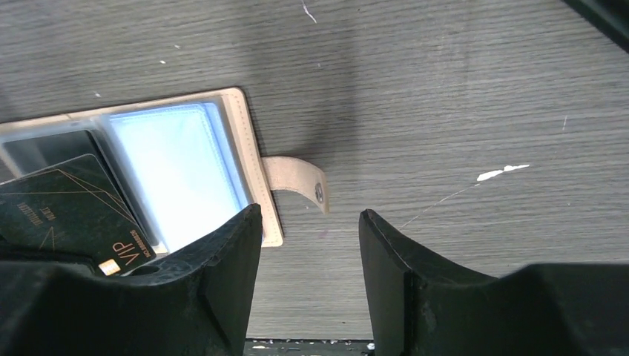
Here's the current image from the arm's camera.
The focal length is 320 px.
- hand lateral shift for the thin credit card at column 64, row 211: left by 0.14m
